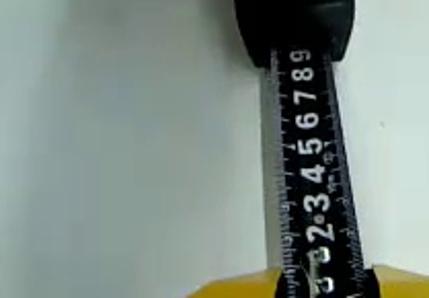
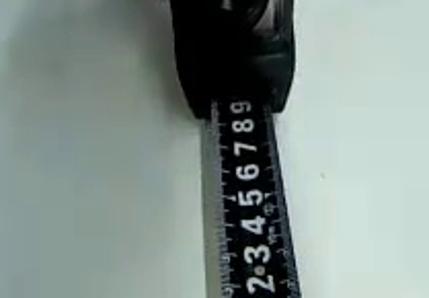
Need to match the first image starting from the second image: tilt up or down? down
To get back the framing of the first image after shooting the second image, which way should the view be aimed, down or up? down
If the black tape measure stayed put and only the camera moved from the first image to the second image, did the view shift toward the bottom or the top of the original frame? the top
